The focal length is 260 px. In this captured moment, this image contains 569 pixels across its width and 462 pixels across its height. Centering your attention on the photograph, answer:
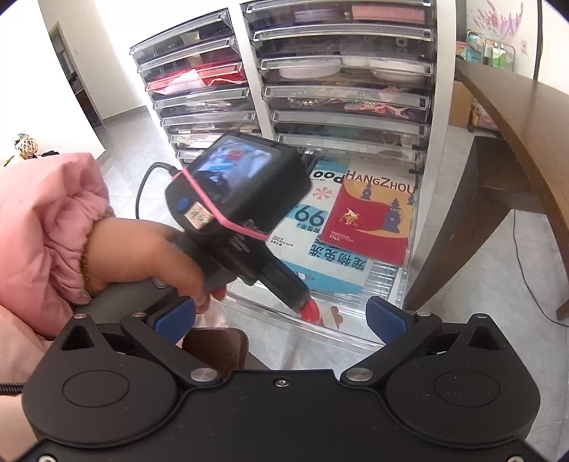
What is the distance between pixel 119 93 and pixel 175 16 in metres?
3.508

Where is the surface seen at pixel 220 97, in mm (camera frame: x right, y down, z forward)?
(-98, -221, 384)

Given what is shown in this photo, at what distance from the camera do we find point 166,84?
399 mm

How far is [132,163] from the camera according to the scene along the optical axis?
6.182ft

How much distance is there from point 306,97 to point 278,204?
0.253 meters

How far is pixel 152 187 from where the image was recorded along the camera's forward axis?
1561mm

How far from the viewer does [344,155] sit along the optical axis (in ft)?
1.312

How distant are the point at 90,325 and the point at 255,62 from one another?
0.366 meters

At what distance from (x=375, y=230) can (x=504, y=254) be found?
917 mm

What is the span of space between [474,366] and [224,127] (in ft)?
1.583

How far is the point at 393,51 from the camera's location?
237 mm

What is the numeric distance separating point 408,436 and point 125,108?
4.013 m

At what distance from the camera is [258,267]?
0.164 metres

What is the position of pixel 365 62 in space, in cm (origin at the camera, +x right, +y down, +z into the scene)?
(10.3, -20.7, 25.9)

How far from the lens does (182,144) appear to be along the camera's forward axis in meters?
0.518

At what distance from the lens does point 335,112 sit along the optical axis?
336mm

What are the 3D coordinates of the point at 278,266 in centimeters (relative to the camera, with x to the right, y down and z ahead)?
(-0.1, 2.2, 17.0)

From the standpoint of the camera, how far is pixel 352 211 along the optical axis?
0.364m

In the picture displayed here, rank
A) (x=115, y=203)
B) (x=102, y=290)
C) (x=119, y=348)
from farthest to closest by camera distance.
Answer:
1. (x=115, y=203)
2. (x=102, y=290)
3. (x=119, y=348)

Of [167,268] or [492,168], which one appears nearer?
[167,268]

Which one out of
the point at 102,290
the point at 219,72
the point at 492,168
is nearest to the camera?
the point at 102,290

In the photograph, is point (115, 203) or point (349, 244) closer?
point (349, 244)

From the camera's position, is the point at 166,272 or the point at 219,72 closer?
the point at 166,272
